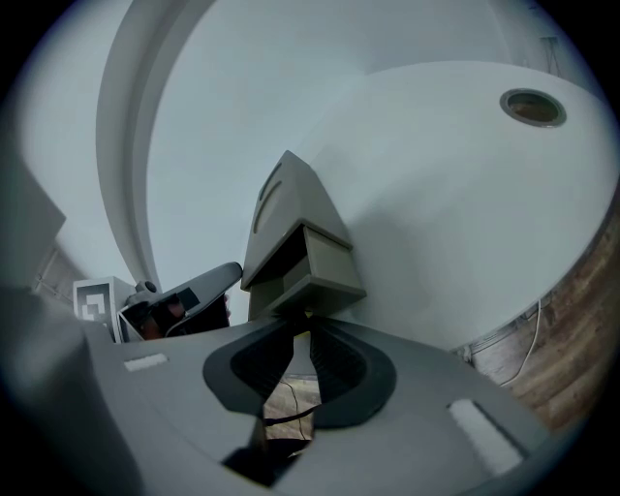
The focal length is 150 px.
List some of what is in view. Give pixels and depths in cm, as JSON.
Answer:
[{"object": "drawer", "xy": [324, 265], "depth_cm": 10.2}]

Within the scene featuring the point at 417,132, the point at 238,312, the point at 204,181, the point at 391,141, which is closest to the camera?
the point at 417,132

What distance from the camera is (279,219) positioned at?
0.434 ft

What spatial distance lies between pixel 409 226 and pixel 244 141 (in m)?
0.582

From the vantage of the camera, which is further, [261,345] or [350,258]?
[350,258]

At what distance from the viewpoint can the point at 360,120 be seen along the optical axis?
21.2 cm

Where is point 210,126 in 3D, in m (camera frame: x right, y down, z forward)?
(-0.342, -0.423, 0.369)

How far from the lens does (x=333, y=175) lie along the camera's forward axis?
20.9 cm

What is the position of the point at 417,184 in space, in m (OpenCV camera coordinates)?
(0.089, -0.051, 0.099)

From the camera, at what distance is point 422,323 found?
0.066 meters

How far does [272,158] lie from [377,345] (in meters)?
0.604

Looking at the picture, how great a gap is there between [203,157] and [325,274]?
2.150 ft

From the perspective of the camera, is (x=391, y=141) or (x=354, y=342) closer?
(x=354, y=342)

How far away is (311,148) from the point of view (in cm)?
35.8

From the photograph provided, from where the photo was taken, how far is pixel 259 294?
153 millimetres

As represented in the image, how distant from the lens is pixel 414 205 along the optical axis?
0.096 meters

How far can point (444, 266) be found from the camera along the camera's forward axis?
0.068 m

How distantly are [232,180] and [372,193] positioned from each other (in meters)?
0.600
